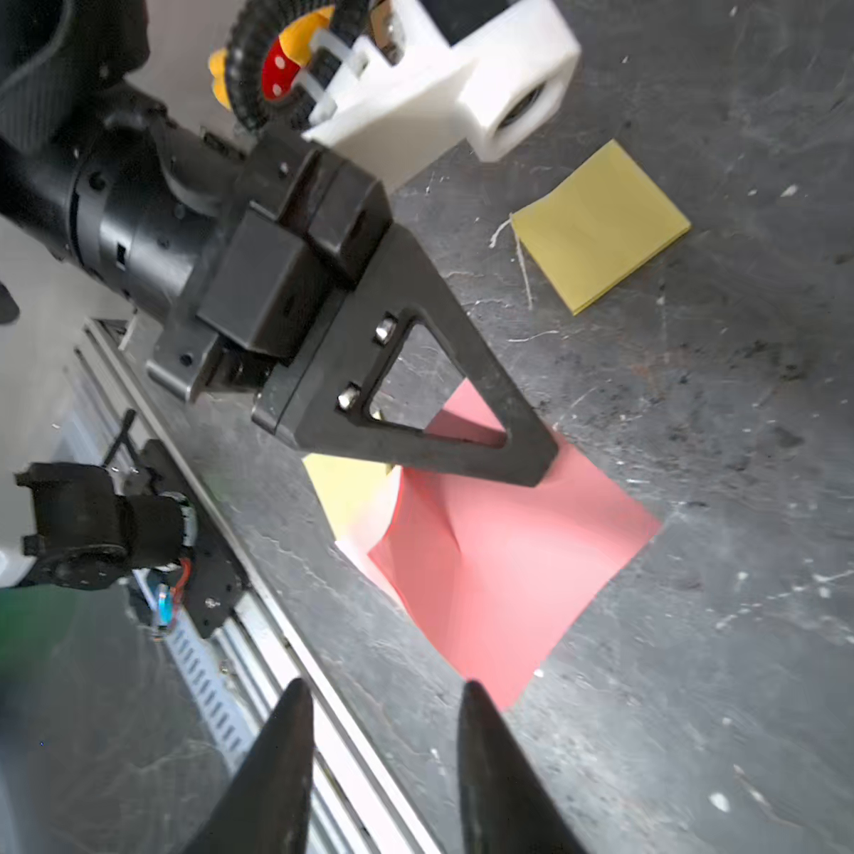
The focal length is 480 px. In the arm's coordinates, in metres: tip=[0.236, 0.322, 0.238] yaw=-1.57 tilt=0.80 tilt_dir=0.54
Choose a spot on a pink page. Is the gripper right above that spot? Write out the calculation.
Pink page: pixel (493, 559)
Spot straight below the gripper: (493, 636)
Gap right in the picture ≈ 0.002 m
Gap up in the picture ≈ 0.023 m
Picture right, in the arm's axes = (cos(yaw), sin(yaw)) = (cos(-1.57), sin(-1.57)) = (0.001, -1.000)
Picture up, in the arm's axes = (-sin(yaw), cos(yaw)) = (1.000, 0.001)
Move = gap right * picture right + gap up * picture up = 0.002 * (0.001, -1.000) + 0.023 * (1.000, 0.001) = (0.023, -0.002) m
Target = tip + move = (0.236, 0.322) + (0.023, -0.002) = (0.259, 0.320) m
Distance to move = sqrt(0.023^2 + (-0.002)^2) = 0.023 m
Lined up (within 0.02 m)? 0.023 >= 0.02, so no
